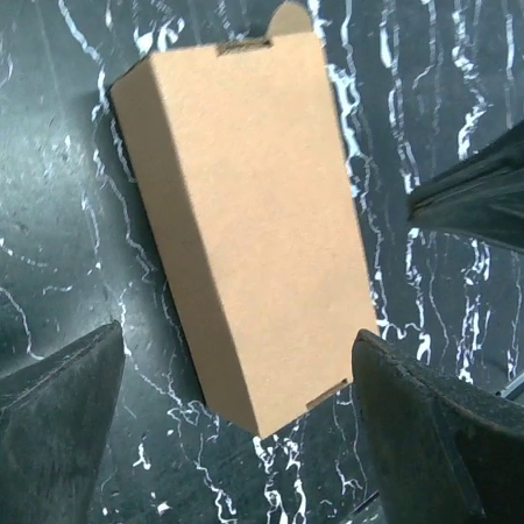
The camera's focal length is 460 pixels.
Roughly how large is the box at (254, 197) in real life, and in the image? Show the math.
Actual size ≈ 17.8 cm
Opposite edges: (208, 46), (318, 402)
Apparent size = √((318 - 208)² + (402 - 46)²) = 373 px
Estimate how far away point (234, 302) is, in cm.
20.8
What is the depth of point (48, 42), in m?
0.20
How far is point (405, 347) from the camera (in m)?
0.38
